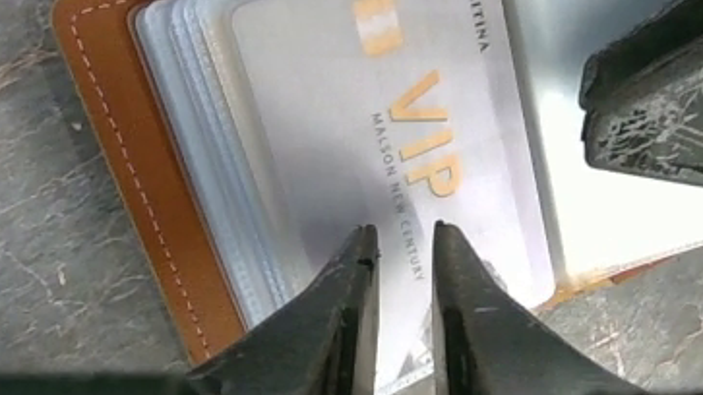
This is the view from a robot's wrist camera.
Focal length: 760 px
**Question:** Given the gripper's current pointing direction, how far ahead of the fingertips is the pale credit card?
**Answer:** Ignoring sideways offset, the pale credit card is ahead of the fingertips along the gripper's pointing direction by 2.0 cm.

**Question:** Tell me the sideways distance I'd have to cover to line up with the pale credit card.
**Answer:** Taken left-right from the claw, the pale credit card is located 0.2 cm left.

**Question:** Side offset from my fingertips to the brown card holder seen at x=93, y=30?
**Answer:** The sideways correction needed to align the end effector with the brown card holder is 5.3 cm left.

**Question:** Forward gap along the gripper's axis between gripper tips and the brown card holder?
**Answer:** For the fingertips to be even with the brown card holder, the arm must advance 2.0 cm.

